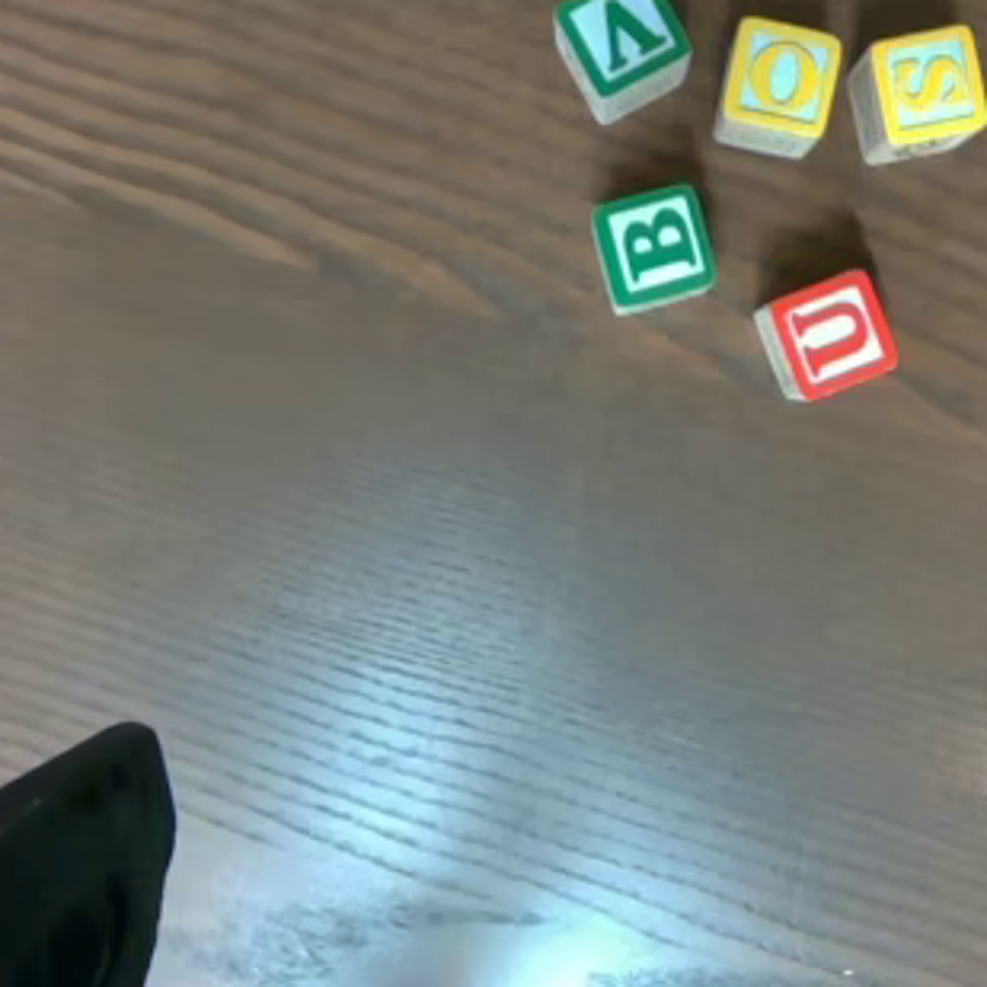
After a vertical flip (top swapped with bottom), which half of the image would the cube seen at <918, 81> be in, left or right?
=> Right
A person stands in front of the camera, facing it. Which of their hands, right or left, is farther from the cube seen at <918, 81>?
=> Right
